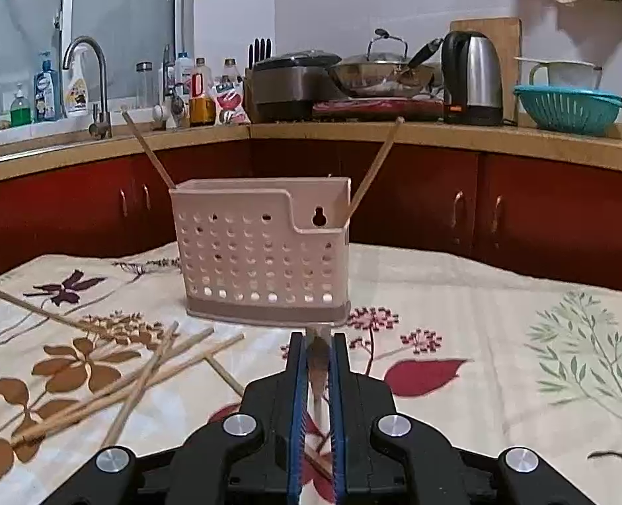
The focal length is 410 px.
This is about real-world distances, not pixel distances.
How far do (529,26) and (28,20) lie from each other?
185.3cm

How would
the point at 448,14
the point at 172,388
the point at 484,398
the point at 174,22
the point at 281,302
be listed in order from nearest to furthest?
the point at 484,398 < the point at 172,388 < the point at 281,302 < the point at 448,14 < the point at 174,22

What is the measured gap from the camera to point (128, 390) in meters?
0.32

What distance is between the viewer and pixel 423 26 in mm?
1252

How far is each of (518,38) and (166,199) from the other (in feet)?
3.75

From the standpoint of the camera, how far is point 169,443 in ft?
0.87

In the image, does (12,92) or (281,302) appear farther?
(12,92)

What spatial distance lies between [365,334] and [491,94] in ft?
2.32

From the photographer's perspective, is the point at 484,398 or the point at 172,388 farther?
the point at 172,388

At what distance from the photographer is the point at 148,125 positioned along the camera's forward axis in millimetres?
1466

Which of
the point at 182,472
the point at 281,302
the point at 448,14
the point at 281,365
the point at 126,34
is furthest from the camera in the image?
the point at 126,34

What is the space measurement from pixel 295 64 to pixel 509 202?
0.83 m

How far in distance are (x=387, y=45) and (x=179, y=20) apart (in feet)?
3.65

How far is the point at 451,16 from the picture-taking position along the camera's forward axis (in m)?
1.16

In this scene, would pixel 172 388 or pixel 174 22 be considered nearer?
pixel 172 388

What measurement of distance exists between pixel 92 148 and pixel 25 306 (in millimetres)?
541

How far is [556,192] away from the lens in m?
0.61

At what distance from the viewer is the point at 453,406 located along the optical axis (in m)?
0.29

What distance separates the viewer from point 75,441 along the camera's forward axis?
255 mm

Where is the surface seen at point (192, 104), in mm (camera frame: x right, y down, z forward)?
(-455, -565, 1443)

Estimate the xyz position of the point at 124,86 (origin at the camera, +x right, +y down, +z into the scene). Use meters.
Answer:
(-0.808, -0.709, 1.523)

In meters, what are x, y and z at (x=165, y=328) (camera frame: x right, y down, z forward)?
(-0.163, 0.086, 0.430)

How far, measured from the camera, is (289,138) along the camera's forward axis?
107.1 cm
